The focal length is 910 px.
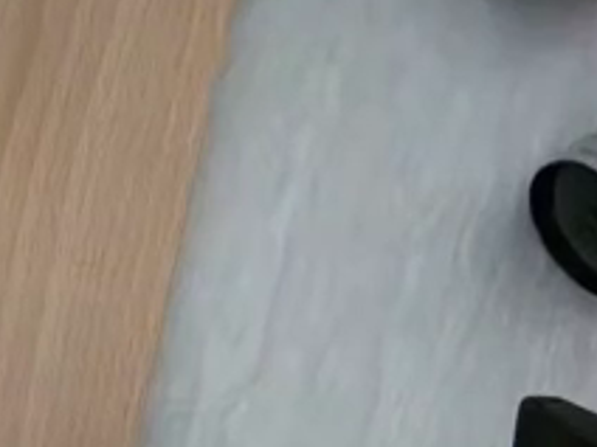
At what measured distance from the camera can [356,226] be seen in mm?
344

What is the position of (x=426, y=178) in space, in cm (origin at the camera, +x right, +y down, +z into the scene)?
(4.5, -1.6, 35.6)

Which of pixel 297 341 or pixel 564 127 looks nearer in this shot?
pixel 297 341

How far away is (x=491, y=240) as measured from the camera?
35.3cm

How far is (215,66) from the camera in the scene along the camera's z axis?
0.300 meters

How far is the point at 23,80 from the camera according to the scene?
284 mm

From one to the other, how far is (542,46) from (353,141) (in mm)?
87

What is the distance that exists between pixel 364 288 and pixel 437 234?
0.035 m

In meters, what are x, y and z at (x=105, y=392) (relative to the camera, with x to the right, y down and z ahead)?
(-0.057, 0.050, 0.260)

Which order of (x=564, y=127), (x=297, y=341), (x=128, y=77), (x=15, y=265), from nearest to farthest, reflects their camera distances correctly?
(x=15, y=265)
(x=128, y=77)
(x=297, y=341)
(x=564, y=127)

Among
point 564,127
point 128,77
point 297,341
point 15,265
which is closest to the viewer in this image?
point 15,265

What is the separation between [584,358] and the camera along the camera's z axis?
0.346 meters

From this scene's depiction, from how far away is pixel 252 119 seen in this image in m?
0.348

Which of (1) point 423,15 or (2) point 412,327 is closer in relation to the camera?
(2) point 412,327

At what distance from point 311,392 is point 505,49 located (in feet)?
0.515

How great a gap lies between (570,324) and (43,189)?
19.5 centimetres

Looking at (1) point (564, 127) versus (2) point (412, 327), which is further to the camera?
(1) point (564, 127)

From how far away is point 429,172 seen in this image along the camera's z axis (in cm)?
35.6

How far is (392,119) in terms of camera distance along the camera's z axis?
36.0 centimetres

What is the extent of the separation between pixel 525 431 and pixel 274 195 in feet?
0.770

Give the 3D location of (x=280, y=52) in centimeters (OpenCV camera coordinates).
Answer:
(-0.9, -6.6, 35.9)

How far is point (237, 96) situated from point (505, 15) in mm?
113

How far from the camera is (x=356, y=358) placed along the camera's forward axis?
0.328 meters
